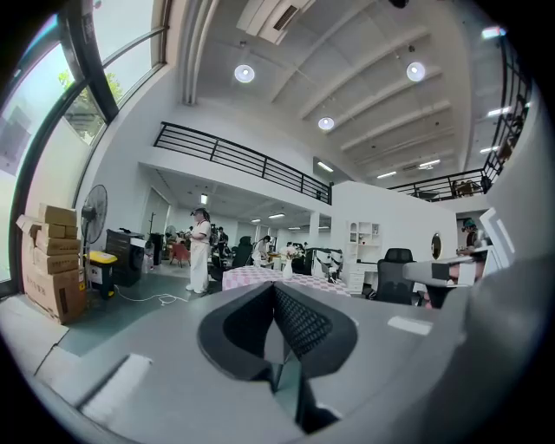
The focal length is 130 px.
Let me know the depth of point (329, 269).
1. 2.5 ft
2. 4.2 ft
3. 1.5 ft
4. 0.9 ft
2
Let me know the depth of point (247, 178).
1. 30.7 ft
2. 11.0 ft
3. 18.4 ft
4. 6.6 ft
2
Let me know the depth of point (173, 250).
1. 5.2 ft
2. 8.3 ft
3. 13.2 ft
3
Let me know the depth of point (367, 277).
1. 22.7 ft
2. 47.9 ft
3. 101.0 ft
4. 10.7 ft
4
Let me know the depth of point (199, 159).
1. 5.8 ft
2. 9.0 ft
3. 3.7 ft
2
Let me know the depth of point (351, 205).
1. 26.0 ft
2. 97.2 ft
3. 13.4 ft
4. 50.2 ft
3
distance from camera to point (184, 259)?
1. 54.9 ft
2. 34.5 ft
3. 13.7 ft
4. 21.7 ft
3
